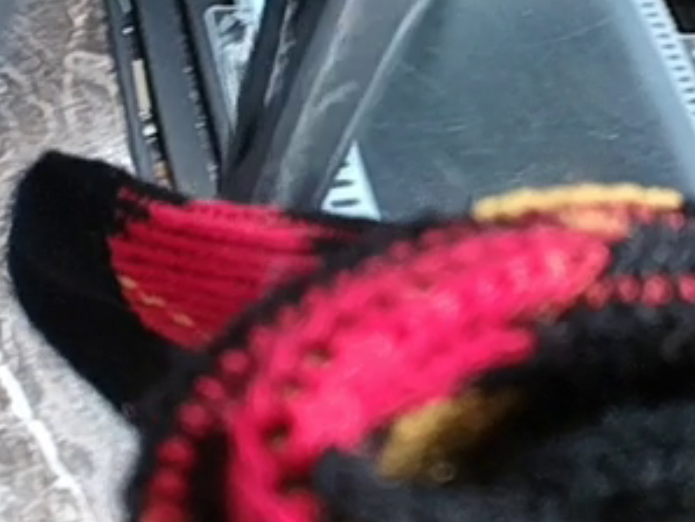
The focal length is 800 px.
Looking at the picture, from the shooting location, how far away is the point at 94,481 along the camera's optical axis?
0.327 m

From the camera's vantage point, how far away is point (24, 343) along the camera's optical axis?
0.333 meters

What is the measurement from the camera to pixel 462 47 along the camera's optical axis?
51.4cm

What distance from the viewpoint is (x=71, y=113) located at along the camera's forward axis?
37.8cm

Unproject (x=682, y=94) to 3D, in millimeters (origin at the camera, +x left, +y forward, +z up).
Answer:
(-281, 621, 136)

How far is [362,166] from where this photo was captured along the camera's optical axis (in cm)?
44.2

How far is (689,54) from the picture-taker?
649 millimetres

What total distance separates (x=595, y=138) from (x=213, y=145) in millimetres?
281

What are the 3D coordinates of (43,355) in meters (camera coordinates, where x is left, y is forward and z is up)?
(0.134, 0.336, -0.044)

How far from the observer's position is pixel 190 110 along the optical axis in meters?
0.409

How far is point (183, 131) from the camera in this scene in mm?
404

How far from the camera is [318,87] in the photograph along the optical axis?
0.077 meters

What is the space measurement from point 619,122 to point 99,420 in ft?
1.388

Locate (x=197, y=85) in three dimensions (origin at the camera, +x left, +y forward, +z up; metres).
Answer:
(0.082, 0.419, 0.093)
